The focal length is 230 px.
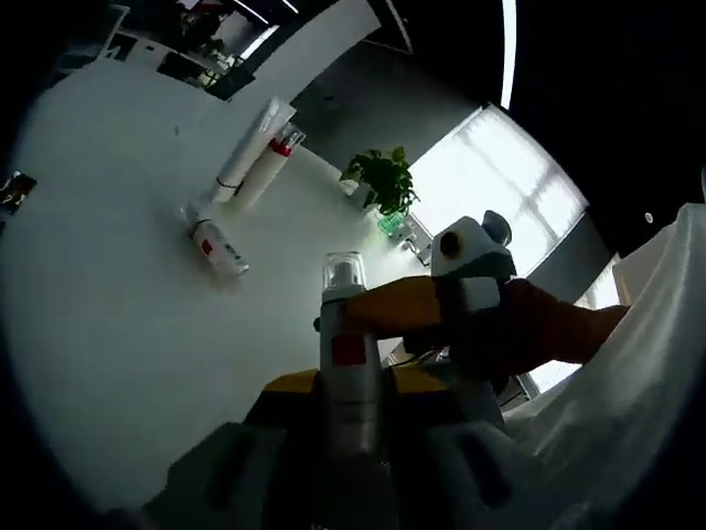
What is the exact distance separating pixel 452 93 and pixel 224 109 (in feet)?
9.121

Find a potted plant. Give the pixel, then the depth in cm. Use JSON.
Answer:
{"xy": [378, 183], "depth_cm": 104.5}

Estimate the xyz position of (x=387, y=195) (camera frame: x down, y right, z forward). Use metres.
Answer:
(-0.320, 0.143, 1.042)

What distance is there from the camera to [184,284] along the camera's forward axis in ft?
0.627

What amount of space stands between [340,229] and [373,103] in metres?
2.710

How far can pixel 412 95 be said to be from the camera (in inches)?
91.95

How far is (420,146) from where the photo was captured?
2.352 m

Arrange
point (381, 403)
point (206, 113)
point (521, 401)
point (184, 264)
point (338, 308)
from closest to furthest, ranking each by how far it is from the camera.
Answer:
point (381, 403), point (338, 308), point (184, 264), point (206, 113), point (521, 401)

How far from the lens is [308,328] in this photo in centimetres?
30.0

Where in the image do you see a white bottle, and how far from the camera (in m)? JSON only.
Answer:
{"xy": [348, 364], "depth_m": 0.096}

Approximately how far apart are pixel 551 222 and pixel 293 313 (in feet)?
8.930

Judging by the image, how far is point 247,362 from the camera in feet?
0.642

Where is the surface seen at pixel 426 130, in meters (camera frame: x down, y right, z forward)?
(-1.569, 0.813, 2.315)

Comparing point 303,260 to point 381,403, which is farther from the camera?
point 303,260

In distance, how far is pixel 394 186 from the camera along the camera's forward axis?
1.037 m

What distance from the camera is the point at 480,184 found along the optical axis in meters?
2.163

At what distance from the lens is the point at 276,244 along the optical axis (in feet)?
1.227

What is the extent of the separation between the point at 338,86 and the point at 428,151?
1715 millimetres

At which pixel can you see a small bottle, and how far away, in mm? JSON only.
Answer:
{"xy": [216, 248], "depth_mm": 228}

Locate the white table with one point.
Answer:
(100, 331)

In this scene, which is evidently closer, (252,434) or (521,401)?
(252,434)
